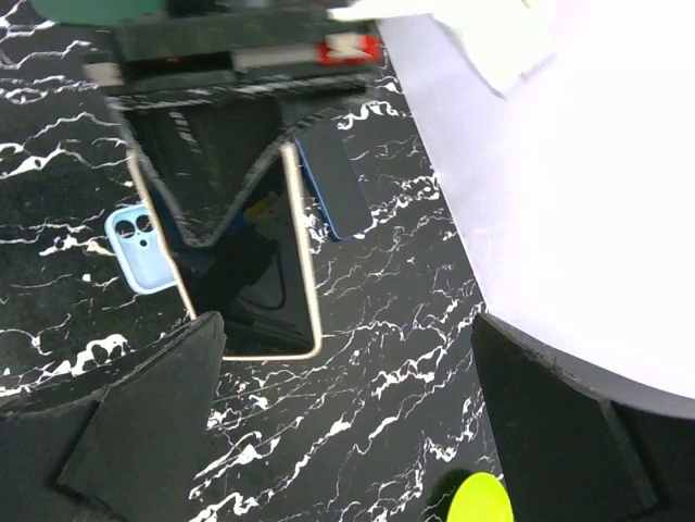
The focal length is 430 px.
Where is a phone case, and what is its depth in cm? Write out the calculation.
Position in the image: (131, 234)
Endpoints: (121, 209), (155, 291)
Apparent size = sqrt((155 - 121)^2 + (291 - 209)^2) = 89 px
Physical size ≈ 7.6 cm
Distance from the camera = focal length * physical size / apparent size = 430 * 7.6 / 89 = 36.7 cm
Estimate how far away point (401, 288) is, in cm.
57.2
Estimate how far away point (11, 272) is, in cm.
31.0
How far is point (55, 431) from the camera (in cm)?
6.4
